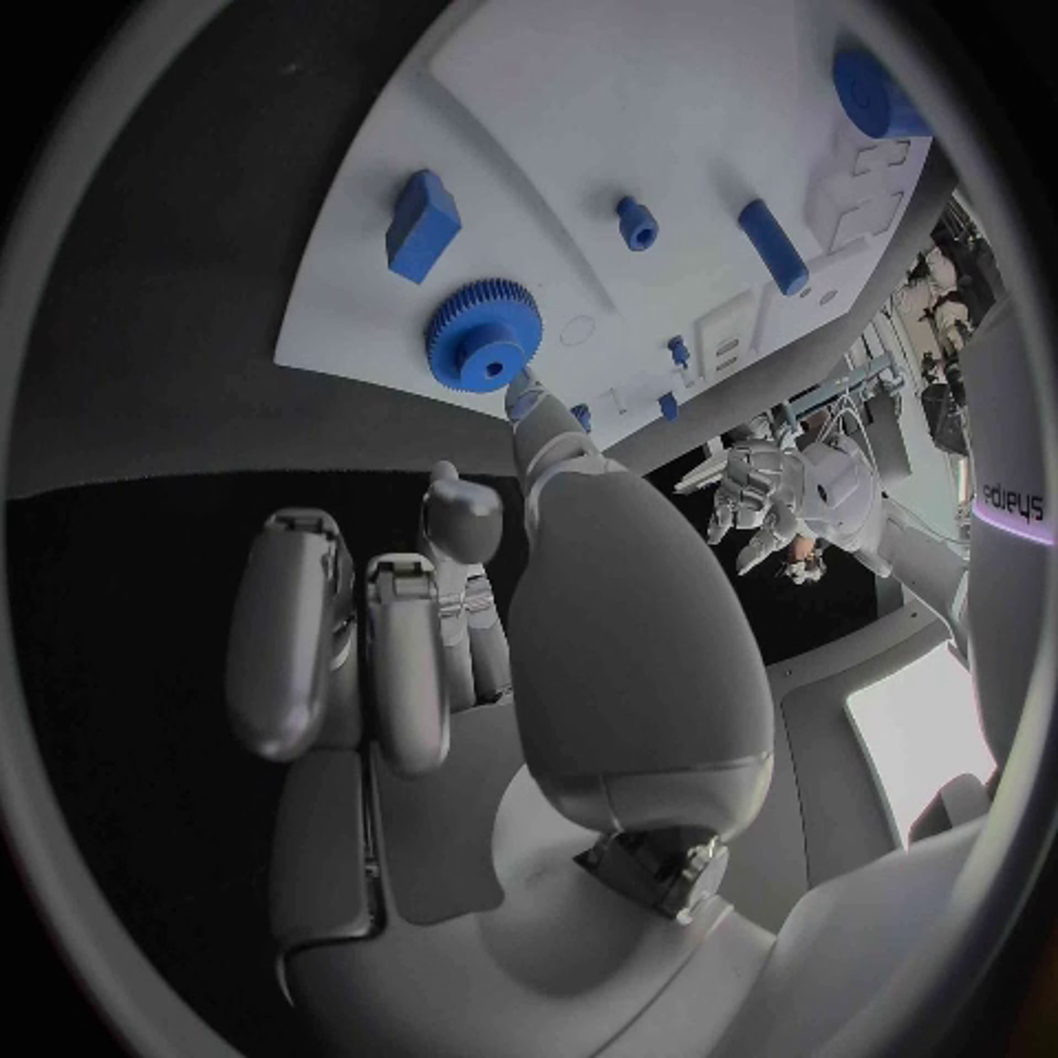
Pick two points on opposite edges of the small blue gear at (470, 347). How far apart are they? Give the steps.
Real size ≈ 5.5 cm
Edges: (439, 379), (526, 292)
Size in the image = √((526 − 439)² + (379 − 292)²) = 123 px
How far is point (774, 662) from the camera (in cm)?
232.7
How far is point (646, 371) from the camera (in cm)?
23.6
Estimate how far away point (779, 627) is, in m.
2.279
